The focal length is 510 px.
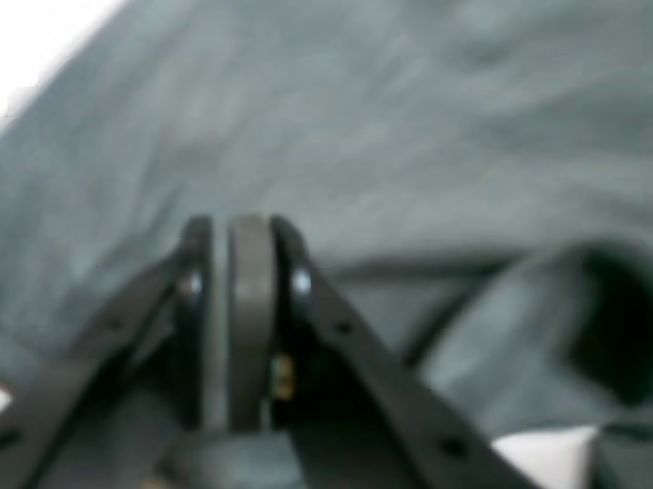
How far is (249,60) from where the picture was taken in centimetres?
16.6

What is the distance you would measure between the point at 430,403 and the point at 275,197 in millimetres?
106

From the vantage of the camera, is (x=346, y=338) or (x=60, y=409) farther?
(x=346, y=338)

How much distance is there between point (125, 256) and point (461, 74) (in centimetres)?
14.1

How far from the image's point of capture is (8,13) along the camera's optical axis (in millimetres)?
124

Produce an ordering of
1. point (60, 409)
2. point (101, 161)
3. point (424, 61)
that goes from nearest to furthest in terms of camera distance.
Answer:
point (60, 409), point (101, 161), point (424, 61)

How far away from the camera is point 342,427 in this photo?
8.1 centimetres

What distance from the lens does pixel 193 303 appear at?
9.2 cm

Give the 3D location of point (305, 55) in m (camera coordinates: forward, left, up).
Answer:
(0.177, 0.008, 0.062)

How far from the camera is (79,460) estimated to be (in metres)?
0.06

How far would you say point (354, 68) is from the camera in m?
0.19

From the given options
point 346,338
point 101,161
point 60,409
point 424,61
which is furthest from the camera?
point 424,61

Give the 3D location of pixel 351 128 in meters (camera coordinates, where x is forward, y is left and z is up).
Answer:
(0.185, -0.007, 0.039)

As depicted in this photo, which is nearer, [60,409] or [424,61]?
[60,409]

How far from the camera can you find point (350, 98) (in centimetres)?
18.5

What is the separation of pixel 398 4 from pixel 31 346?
0.547 ft

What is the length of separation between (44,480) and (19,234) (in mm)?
97

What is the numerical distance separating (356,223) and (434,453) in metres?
0.12

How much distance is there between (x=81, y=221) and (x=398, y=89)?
0.391 ft

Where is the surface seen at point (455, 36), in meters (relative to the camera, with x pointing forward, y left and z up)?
(0.205, -0.045, 0.076)

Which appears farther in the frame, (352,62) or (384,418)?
(352,62)

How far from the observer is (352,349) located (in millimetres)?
82

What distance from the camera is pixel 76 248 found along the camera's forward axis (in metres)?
0.14
